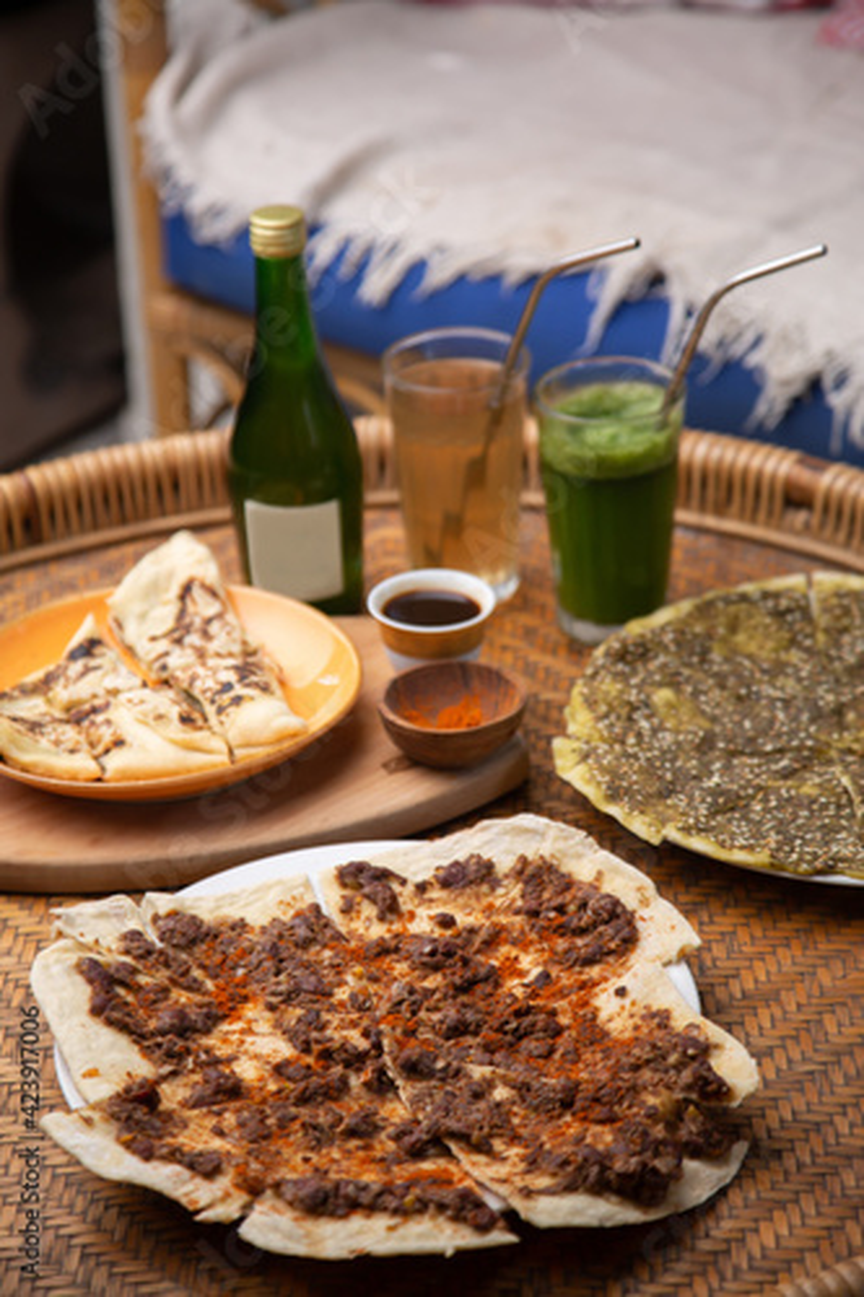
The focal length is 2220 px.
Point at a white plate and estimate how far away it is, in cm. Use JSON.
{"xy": [310, 870], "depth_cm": 91.6}
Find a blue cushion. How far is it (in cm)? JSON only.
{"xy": [502, 309], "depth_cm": 156.2}
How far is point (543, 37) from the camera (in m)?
1.899
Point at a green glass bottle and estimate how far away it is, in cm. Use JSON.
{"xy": [291, 439], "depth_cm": 109.1}
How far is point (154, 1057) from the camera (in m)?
0.830
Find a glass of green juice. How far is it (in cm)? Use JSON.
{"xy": [608, 488], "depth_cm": 105.2}
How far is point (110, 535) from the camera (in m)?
1.188
